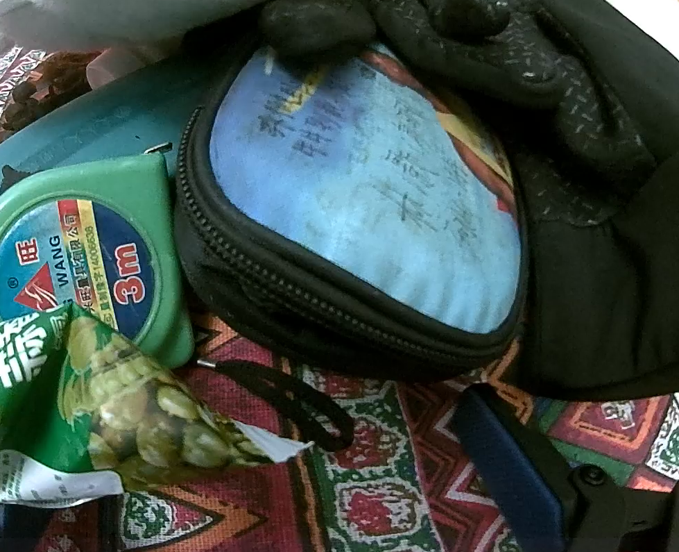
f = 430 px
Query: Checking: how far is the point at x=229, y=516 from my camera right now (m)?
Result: Approx. 0.092 m.
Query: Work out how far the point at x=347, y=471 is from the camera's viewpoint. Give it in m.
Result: Approx. 0.104 m.
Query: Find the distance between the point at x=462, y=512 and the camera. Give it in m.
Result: Approx. 0.102 m.
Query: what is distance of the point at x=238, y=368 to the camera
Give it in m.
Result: Approx. 0.111 m.
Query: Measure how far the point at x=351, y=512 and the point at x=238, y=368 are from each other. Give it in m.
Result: Approx. 0.049 m.
